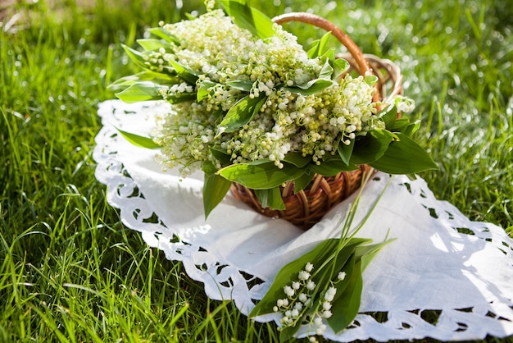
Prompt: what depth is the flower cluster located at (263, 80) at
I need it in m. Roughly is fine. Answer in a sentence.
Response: Relative to the camera, the flower cluster located at (263, 80) sits at a depth of 1.04 m.

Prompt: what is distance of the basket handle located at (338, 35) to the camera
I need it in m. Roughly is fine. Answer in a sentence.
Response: Seen from the camera, the basket handle located at (338, 35) lies at a depth of 1.12 m.

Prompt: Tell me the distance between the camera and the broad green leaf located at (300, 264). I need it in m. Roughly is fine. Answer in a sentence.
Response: In this image, the depth of the broad green leaf located at (300, 264) is roughly 1.06 m.

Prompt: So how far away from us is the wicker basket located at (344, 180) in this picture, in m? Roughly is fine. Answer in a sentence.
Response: Along the camera's viewing axis, the wicker basket located at (344, 180) is 1.15 m out.

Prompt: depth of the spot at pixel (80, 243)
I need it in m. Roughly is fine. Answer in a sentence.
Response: From where the picture was taken, the spot at pixel (80, 243) is about 1.12 m away.

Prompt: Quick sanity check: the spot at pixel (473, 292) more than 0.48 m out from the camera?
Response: Yes

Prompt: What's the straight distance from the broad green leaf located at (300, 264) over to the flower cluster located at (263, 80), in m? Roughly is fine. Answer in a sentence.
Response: The broad green leaf located at (300, 264) and the flower cluster located at (263, 80) are 0.23 m apart.

